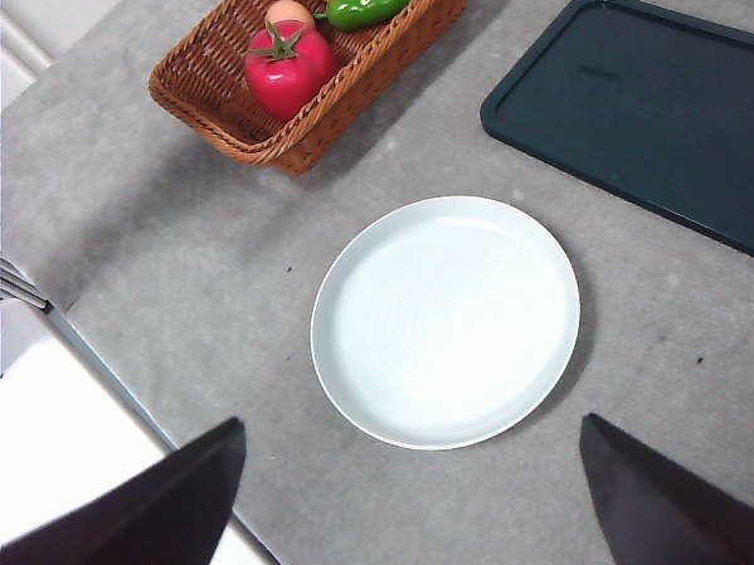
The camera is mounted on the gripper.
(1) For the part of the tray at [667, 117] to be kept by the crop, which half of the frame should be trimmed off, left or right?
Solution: left
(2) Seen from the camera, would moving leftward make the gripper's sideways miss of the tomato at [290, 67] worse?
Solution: no
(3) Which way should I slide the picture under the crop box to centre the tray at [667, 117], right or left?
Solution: left
